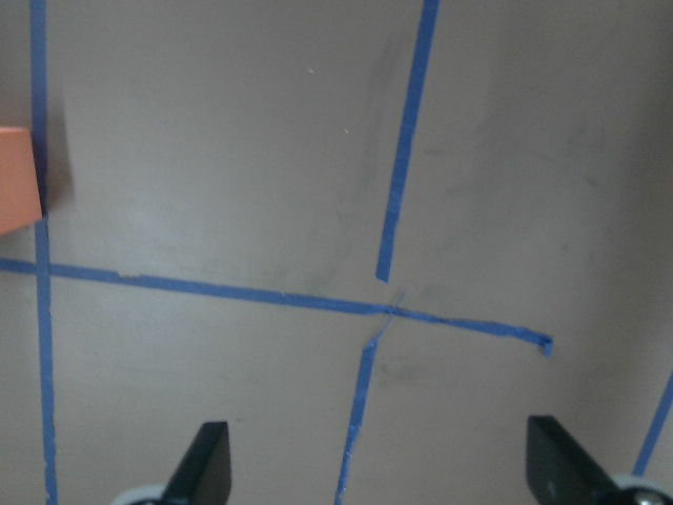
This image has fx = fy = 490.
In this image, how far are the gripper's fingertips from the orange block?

approximately 285 mm

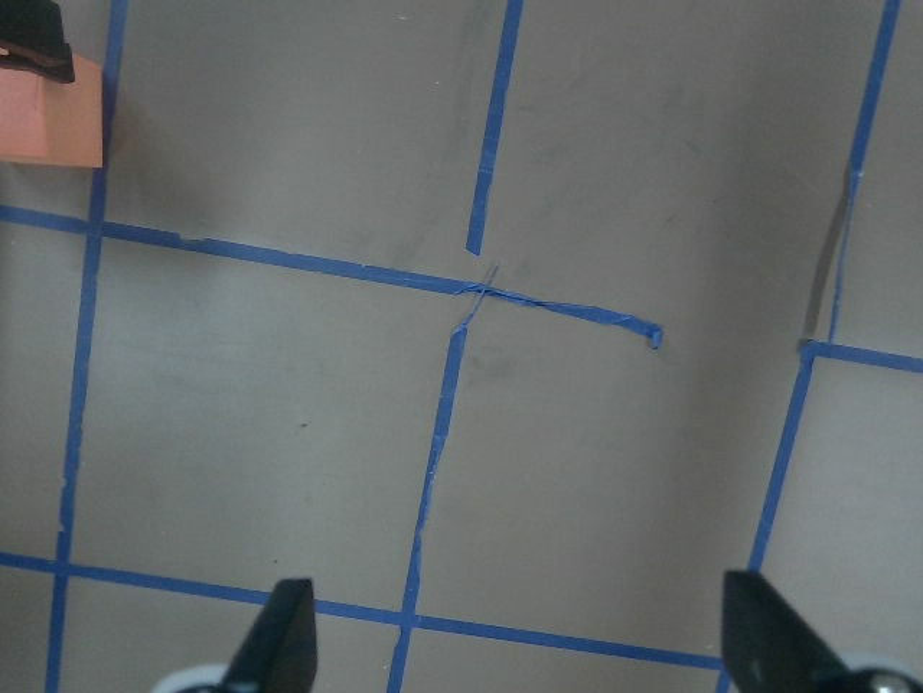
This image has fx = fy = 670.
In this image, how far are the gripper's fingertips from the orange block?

approximately 371 mm

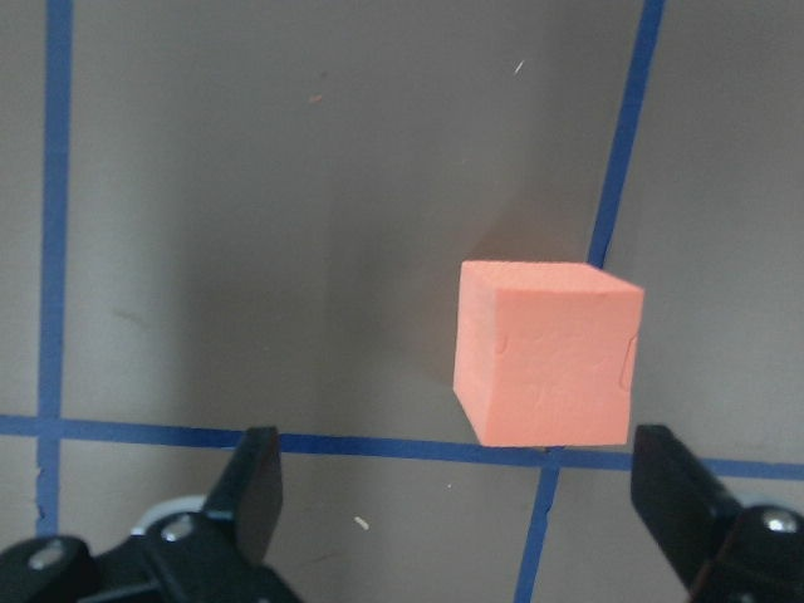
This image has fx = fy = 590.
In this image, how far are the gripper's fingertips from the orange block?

approximately 81 mm

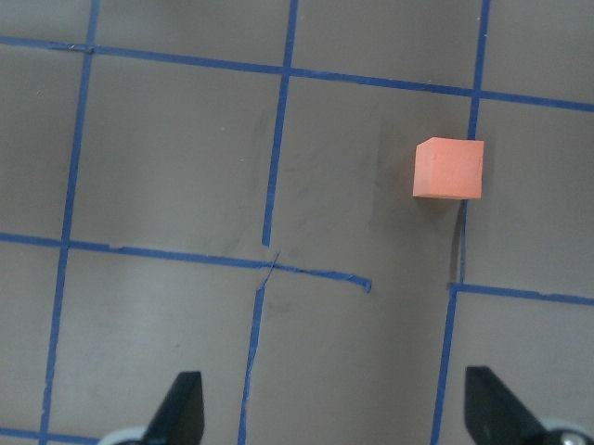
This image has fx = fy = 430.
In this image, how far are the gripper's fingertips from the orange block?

approximately 366 mm

